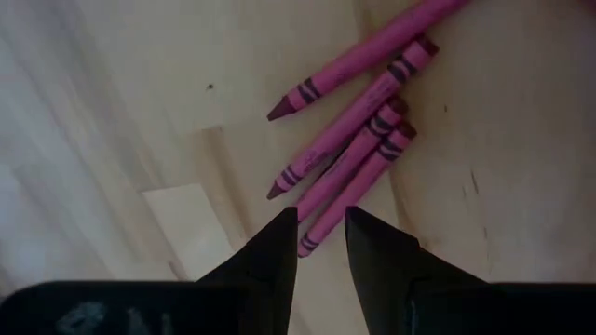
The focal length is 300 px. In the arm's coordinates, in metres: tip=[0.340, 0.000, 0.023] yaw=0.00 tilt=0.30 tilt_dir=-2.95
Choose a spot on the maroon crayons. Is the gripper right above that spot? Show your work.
Maroon crayons: pixel (349, 149)
Where the gripper would land: (339, 195)
Gap right in the picture: about 0.003 m
Gap up in the picture: about 0.021 m
Picture right, in the arm's axes = (cos(yaw), sin(yaw)) = (cos(0.00), sin(0.00)) = (1.000, 0.000)
Picture up, in the arm's axes = (-sin(yaw), cos(yaw)) = (0.000, 1.000)
Move = gap right * picture right + gap up * picture up = 0.003 * (1.000, 0.000) + 0.021 * (0.000, 1.000) = (0.003, 0.021) m
New position = tip + move = (0.340, 0.000) + (0.003, 0.021) = (0.343, 0.021) m
Distance to move = sqrt(0.003^2 + 0.021^2) = 0.021 m
Lined up (within 0.02 m)? 0.021 >= 0.02, so no
